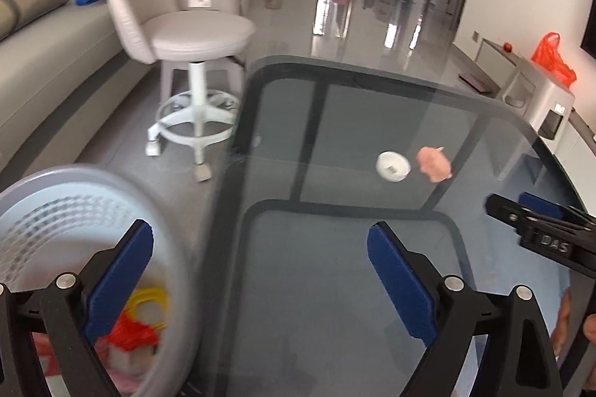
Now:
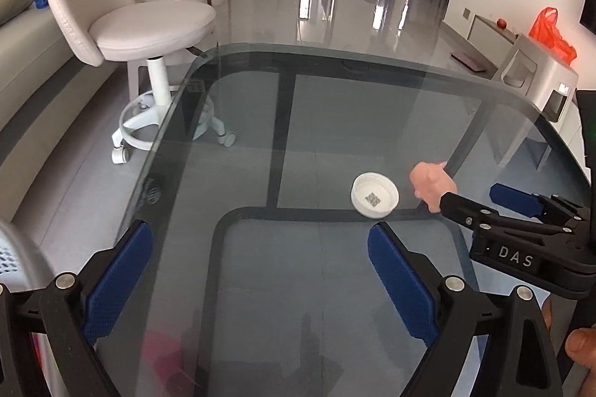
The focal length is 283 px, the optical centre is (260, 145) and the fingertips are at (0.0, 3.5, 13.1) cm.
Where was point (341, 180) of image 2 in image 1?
[356, 180]
